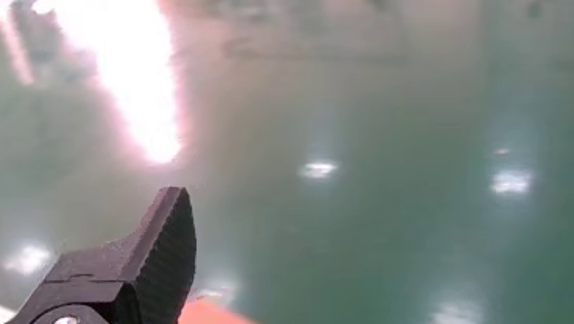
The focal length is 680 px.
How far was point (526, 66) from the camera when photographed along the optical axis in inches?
113.99

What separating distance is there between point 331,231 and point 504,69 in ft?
4.268

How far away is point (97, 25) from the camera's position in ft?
14.355

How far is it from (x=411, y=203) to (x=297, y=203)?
1.254 ft

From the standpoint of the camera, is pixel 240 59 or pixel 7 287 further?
pixel 240 59

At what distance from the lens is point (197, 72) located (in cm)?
345.8

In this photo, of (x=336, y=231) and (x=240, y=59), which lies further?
(x=240, y=59)

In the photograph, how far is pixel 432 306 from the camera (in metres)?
1.751

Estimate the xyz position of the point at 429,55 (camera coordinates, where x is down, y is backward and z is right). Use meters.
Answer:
(-0.507, -3.179, 0.681)

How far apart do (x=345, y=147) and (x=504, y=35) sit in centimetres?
122.6

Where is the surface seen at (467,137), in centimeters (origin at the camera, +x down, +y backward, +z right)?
(-8.9, -245.6, 66.7)

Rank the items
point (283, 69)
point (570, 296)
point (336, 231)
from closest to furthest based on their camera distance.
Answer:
point (570, 296) < point (336, 231) < point (283, 69)

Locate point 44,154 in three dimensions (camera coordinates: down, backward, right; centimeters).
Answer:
(-2.8, -291.7, -98.3)

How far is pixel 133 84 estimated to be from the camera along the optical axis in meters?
3.452

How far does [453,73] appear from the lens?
295.4cm

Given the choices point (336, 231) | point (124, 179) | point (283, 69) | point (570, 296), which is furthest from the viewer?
point (283, 69)

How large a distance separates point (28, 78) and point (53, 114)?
0.588m

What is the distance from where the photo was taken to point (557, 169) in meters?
2.180

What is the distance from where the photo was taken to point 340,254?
6.603 feet

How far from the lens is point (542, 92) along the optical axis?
265.9 cm

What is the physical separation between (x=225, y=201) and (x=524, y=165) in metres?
1.031

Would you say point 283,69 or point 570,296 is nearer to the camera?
point 570,296

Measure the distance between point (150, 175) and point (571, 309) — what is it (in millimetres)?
1601
